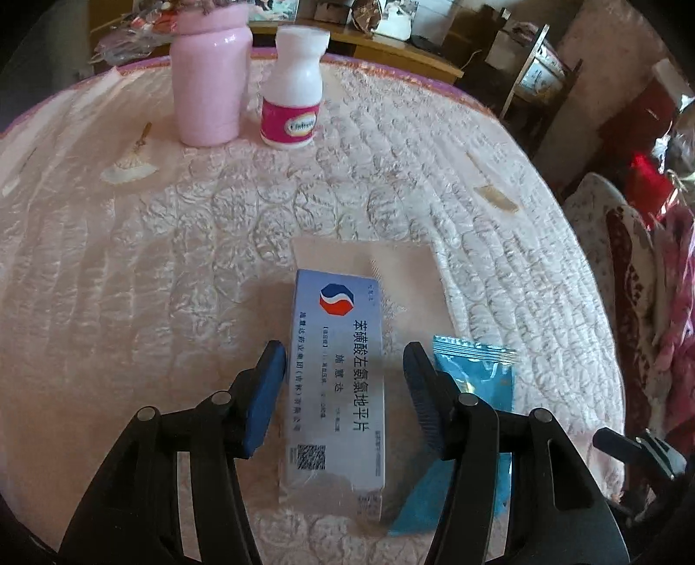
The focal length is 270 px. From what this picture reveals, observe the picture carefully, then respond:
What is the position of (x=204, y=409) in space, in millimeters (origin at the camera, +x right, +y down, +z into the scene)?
(-45, 41, 71)

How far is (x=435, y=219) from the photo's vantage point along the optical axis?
8.37 inches

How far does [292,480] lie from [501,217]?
0.293m

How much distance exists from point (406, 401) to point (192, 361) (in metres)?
0.119

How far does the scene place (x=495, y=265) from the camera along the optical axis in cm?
20.9

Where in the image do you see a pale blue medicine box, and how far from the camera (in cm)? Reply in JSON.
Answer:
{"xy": [337, 374], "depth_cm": 11.8}

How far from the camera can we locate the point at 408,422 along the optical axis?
13.3 centimetres

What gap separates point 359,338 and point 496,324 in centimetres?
12.0

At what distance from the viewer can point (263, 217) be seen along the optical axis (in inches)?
6.71

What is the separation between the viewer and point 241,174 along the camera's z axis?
7.30 inches

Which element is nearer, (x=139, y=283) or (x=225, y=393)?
(x=225, y=393)

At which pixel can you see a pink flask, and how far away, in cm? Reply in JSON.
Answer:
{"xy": [211, 83], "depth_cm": 14.1}

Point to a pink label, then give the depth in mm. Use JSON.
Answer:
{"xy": [279, 124], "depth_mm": 186}

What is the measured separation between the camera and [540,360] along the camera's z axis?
0.574 feet

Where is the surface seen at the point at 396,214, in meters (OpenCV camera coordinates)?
(0.041, -0.055, 0.202)

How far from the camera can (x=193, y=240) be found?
151 millimetres

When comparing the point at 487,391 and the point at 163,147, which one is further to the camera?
the point at 163,147

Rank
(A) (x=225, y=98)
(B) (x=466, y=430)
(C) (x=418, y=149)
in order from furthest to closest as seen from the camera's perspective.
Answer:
(C) (x=418, y=149)
(A) (x=225, y=98)
(B) (x=466, y=430)

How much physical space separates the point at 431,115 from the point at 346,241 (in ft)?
1.001

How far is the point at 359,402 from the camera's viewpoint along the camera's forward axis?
0.114 metres
